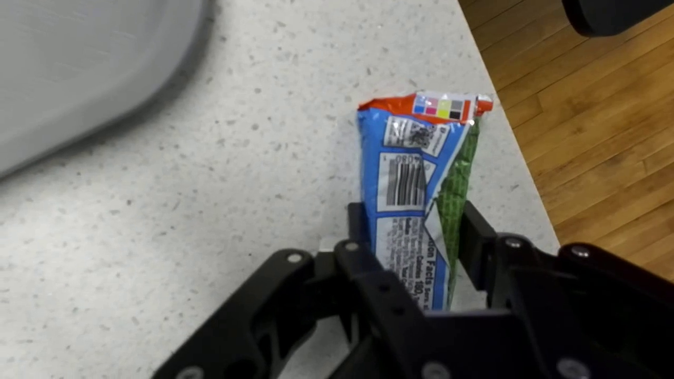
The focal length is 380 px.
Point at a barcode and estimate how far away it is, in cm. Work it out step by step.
Position in the image: (406, 193)
Edges: (405, 205), (407, 162)
Apparent span = √((407 − 405)² + (205 − 162)²) = 43 px
Physical span ≈ 1.6 cm
Distance = focal length × physical span ÷ apparent span = 380 × 1.6 ÷ 43 = 14.1 cm
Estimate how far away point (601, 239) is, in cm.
120.4
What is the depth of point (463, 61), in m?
0.155
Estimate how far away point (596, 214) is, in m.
1.178
